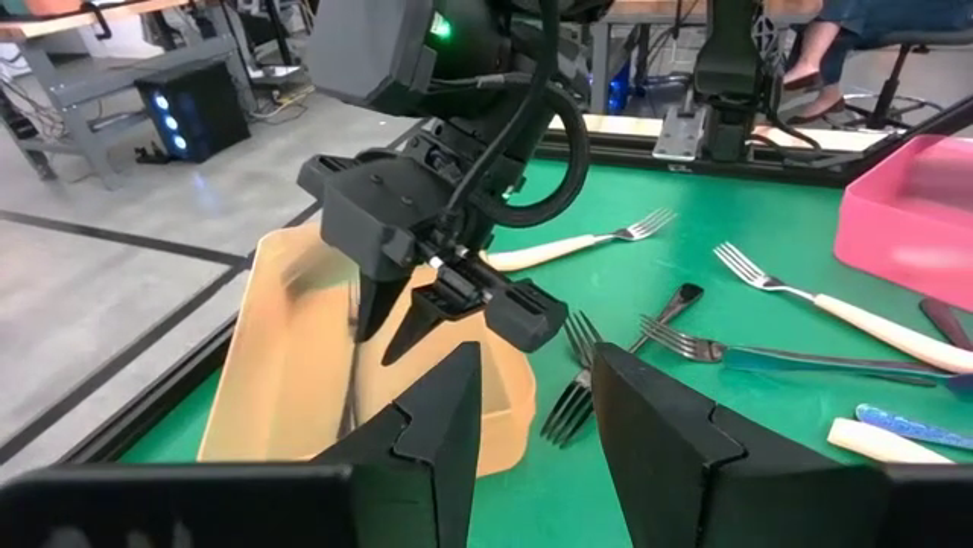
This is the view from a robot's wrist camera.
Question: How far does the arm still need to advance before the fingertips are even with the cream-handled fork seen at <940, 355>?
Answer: ~21.0 cm.

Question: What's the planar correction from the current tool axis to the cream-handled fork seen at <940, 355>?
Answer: Right by 30.6 cm, down by 11.3 cm.

